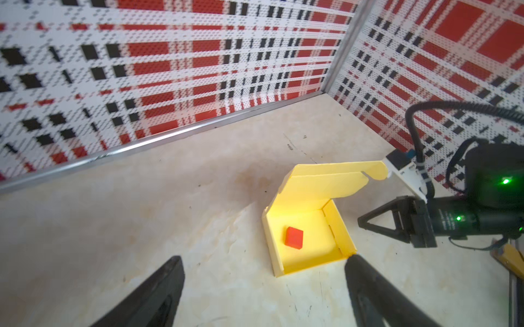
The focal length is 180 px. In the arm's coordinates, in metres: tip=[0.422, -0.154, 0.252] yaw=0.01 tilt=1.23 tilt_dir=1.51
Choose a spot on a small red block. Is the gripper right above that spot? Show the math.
Small red block: at (293, 234)
Going straight down, the gripper lands at: (230, 318)
Gap right in the image: about 0.104 m
Gap up in the image: about 0.119 m
Image right, in the arm's axes = (cos(yaw), sin(yaw)) = (cos(0.01), sin(0.01)) = (1.000, 0.010)
Image up, in the arm's axes = (-sin(yaw), cos(yaw)) = (-0.010, 1.000)
Move = gap right * image right + gap up * image up = 0.104 * (1.000, 0.010) + 0.119 * (-0.010, 1.000) = (0.103, 0.120) m
New position = tip + move = (0.422, -0.154) + (0.103, 0.120) = (0.525, -0.034) m
Distance to move = sqrt(0.103^2 + 0.120^2) = 0.158 m
Lined up (within 0.02 m)? 0.158 >= 0.02, so no
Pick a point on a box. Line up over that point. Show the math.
Box: at (303, 208)
Going straight down, the gripper lands at: (230, 318)
Gap right in the image: about 0.125 m
Gap up in the image: about 0.166 m
Image right, in the arm's axes = (cos(yaw), sin(yaw)) = (cos(0.01), sin(0.01)) = (1.000, 0.010)
Image up, in the arm's axes = (-sin(yaw), cos(yaw)) = (-0.010, 1.000)
Move = gap right * image right + gap up * image up = 0.125 * (1.000, 0.010) + 0.166 * (-0.010, 1.000) = (0.123, 0.167) m
New position = tip + move = (0.422, -0.154) + (0.123, 0.167) = (0.545, 0.013) m
Distance to move = sqrt(0.123^2 + 0.167^2) = 0.207 m
Lined up already (within 0.02 m)? 0.207 >= 0.02, so no
